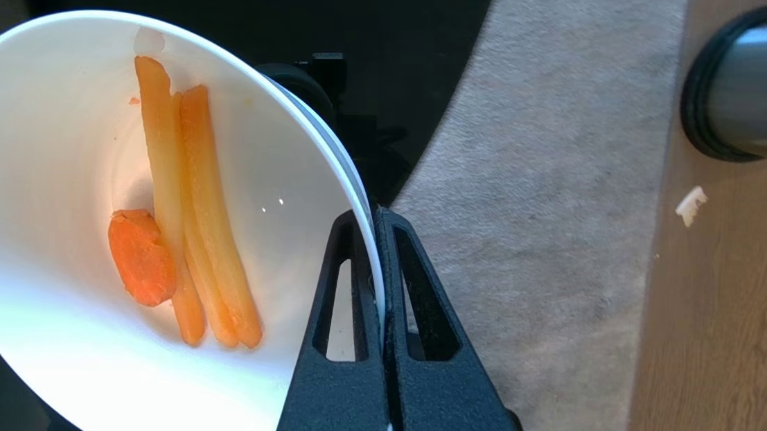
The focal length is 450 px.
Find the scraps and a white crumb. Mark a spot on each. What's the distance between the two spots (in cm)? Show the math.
Scraps: pixel (181, 216), depth ≈ 13.5 cm
White crumb: pixel (691, 206), depth ≈ 75.8 cm
Offset in the image plane ≈ 66.1 cm
Depth offset = 75.8 - 13.5 = 62.3 cm
Total distance = √(offset in the image plane² + depth offset²) = √(66.1² + 62.3²) = 90.8 cm
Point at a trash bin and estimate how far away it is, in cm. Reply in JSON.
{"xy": [736, 84], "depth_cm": 63.2}
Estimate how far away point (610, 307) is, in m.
0.82
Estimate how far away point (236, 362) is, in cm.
15.6
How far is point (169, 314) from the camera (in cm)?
15.8
